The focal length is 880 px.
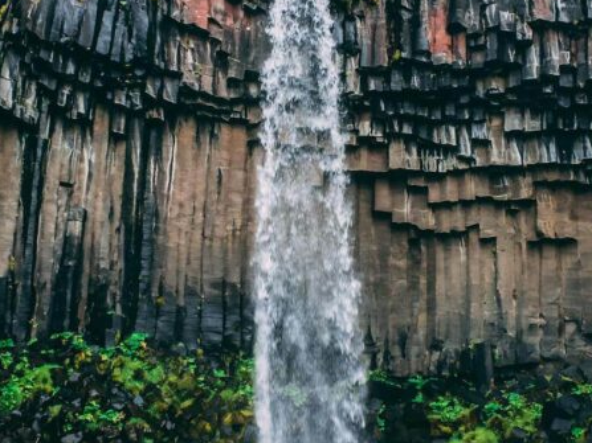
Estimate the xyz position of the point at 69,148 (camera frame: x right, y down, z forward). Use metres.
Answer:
(-4.83, -1.56, 18.75)

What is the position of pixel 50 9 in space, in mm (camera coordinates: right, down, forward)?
(-4995, -4322, 17848)

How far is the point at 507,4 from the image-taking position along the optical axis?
66.5ft

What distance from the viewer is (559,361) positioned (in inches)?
817

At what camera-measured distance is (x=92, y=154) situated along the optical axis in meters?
19.1

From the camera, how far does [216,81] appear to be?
66.4 ft

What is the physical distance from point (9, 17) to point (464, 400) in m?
12.7

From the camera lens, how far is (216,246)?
20.3 meters

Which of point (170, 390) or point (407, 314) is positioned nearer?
point (170, 390)

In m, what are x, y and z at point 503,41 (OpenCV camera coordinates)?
(4.78, -4.15, 20.23)

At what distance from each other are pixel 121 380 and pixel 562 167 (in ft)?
36.9

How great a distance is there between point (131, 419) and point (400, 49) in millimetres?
10311

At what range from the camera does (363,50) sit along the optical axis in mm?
20794

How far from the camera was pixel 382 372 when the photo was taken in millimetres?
20799

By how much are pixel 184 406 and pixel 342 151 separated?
731cm

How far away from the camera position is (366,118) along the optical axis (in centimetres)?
2110

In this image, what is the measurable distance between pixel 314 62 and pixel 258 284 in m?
5.46

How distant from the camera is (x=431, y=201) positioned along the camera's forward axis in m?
21.4

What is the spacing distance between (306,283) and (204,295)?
2.54 meters
